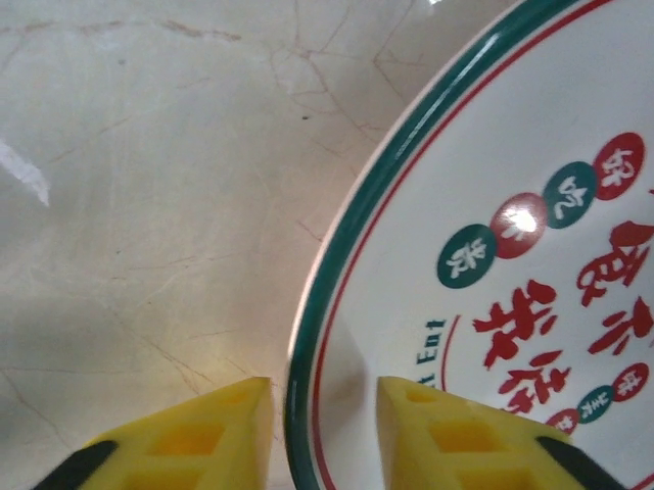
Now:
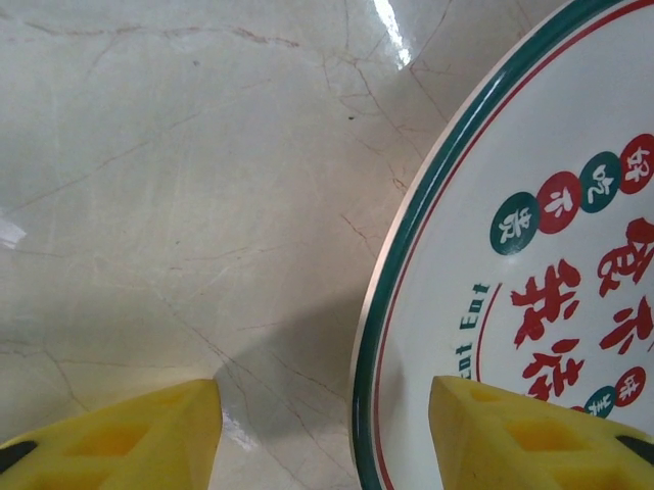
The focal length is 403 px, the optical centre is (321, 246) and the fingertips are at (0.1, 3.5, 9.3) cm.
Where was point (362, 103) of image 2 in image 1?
[317, 101]
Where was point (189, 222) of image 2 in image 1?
[129, 231]
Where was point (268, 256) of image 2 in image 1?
[218, 265]
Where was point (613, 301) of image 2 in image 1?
[600, 308]
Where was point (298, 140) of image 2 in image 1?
[246, 143]
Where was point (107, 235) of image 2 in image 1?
[41, 245]
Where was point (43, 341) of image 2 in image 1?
out of view
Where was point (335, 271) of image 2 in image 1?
[293, 278]
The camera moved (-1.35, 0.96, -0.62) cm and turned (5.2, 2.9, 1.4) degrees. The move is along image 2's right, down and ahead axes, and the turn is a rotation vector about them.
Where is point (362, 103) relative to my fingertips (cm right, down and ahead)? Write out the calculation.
Match in image 1: (317, 101)
Lens distortion: small
Corrected for the turn = (317, 101) rotated by (-5.2, -2.9, -1.4) degrees = (294, 141)
Shift in x = 294 − 362 = -68 px
Pixels from centre = 294 − 321 = -27 px
Depth = (focal length × move right − pixels from centre × move ahead) / shift = (403 × (-1.35) − (-27) × (-0.62)) / (-68) = (-544.05 − 16.74) / (-68) = -560.79 / (-68) = 8.2 cm
Right of the camera = (x − centre x) × depth / focal length = (362 − 321) × 8.2 / 403 = 0.8 cm
Down from the camera = (y − centre y) × depth / focal length = (103 − 246) × 8.2 / 403 = -2.9 cm
From the fingertips = (right, down, depth) − fingertips = (0.8, -2.9, 8.2) − (0.1, 3.5, 9.3) = (0.7, -6.4, -1.1) cm
Is that point where the fingertips would close? no
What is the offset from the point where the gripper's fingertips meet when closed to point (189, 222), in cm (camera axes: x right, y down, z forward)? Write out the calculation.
Match in image 1: (129, 231)
Lens distortion: small
Corrected for the turn = (129, 231) rotated by (-5.2, -2.9, -1.4) degrees = (103, 273)
Shift in x = 103 − 189 = -86 px
Pixels from centre = 103 − 321 = -218 px
Depth = (focal length × move right − pixels from centre × move ahead) / shift = (403 × (-1.35) − (-218) × (-0.62)) / (-86) = (-544.05 − 135.16) / (-86) = -679.21 / (-86) = 7.9 cm
Right of the camera = (x − centre x) × depth / focal length = (189 − 321) × 7.9 / 403 = -2.6 cm
Down from the camera = (y − centre y) × depth / focal length = (222 − 246) × 7.9 / 403 = -0.5 cm
From the fingertips = (right, down, depth) − fingertips = (-2.6, -0.5, 7.9) − (0.1, 3.5, 9.3) = (-2.7, -4.0, -1.4) cm
Is that point where the fingertips would close? no
